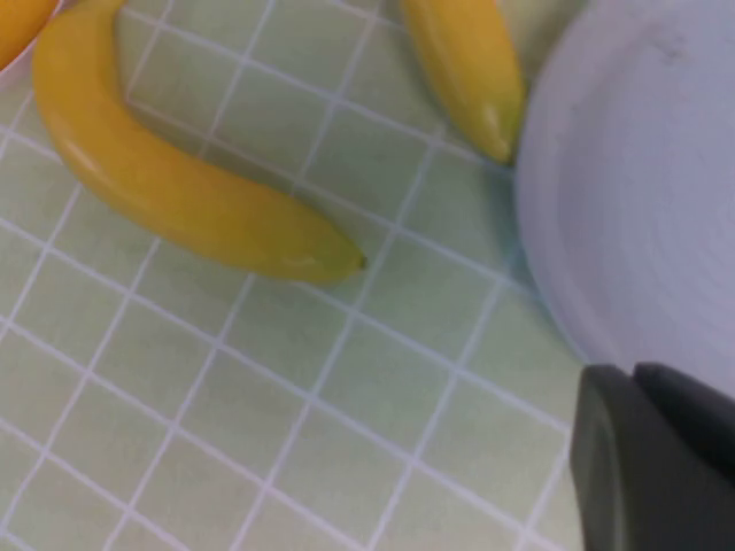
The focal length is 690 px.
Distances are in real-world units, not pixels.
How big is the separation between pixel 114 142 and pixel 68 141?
0.021 metres

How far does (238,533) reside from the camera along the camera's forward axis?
301 millimetres

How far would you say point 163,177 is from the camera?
0.287 meters

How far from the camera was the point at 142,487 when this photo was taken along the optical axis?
0.315 m

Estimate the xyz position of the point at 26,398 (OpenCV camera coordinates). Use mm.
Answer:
(-160, 52, 334)

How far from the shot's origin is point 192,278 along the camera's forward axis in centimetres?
31.9

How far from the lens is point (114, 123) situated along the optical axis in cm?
29.8

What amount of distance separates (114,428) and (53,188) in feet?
0.395

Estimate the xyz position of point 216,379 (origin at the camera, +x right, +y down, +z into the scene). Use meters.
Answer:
(-0.066, 0.040, 0.312)

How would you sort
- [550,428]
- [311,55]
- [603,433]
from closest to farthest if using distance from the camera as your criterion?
[603,433] < [550,428] < [311,55]

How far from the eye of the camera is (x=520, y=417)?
0.284m

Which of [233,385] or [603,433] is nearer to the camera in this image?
[603,433]

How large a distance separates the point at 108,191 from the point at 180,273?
0.159 ft

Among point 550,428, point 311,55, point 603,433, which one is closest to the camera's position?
point 603,433

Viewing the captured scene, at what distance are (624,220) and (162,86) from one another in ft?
0.716

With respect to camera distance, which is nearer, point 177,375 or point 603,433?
point 603,433

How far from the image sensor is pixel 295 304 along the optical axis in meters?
0.306

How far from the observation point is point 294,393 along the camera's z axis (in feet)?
0.991

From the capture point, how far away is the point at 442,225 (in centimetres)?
29.8

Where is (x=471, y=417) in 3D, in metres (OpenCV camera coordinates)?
(0.044, 0.053, 0.289)

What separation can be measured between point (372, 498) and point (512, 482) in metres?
0.058

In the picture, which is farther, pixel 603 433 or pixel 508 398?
pixel 508 398

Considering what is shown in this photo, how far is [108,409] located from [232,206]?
4.62 inches
